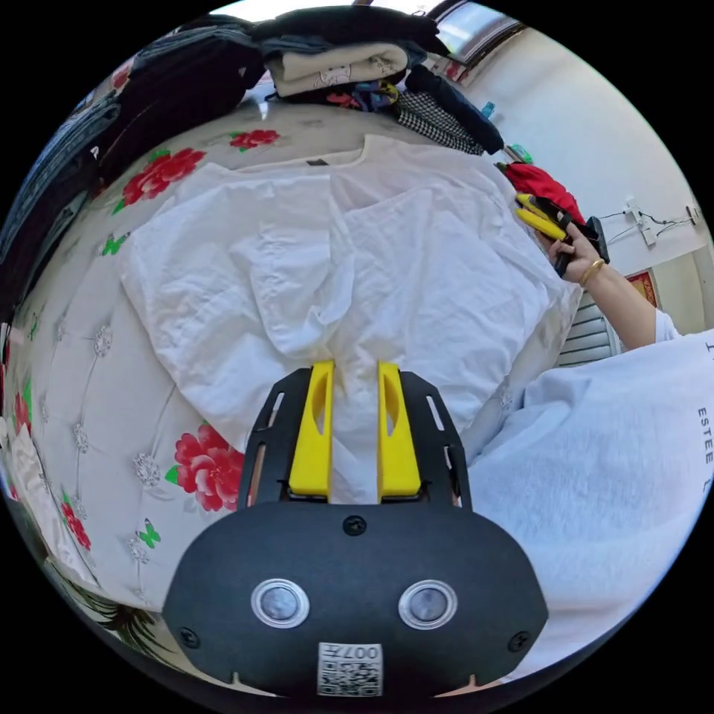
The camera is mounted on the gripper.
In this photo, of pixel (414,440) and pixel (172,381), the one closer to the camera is pixel (414,440).
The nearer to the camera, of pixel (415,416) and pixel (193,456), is pixel (415,416).
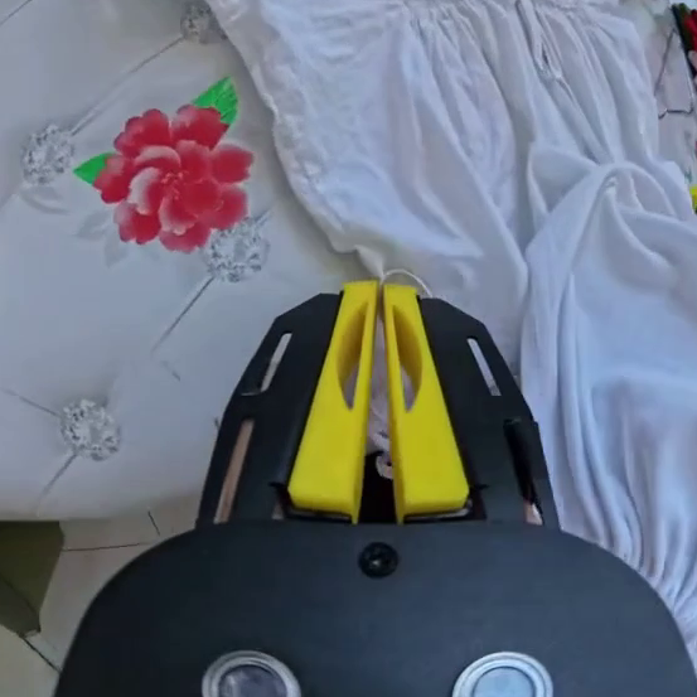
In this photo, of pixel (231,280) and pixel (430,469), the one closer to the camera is pixel (430,469).
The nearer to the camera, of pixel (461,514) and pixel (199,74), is pixel (461,514).
